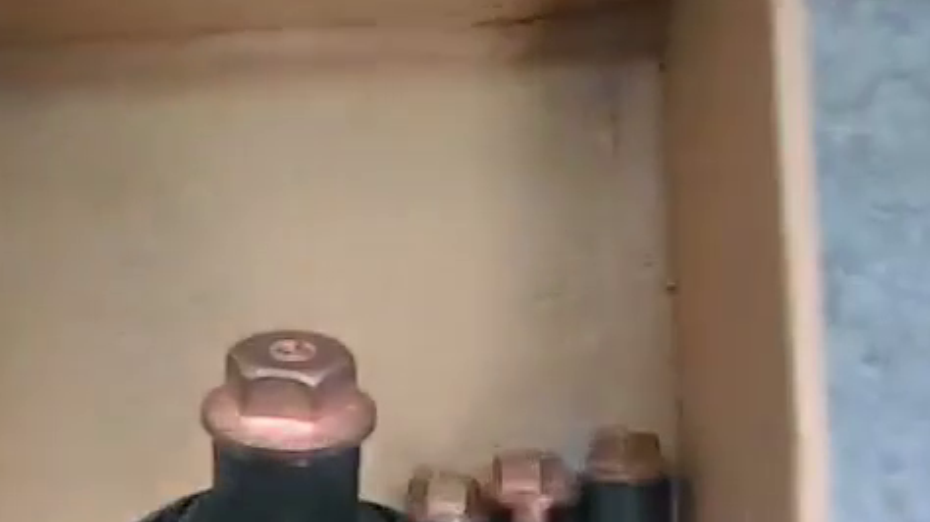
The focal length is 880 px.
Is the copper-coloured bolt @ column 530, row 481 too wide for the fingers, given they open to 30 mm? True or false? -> false
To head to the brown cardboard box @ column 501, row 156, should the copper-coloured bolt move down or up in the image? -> up
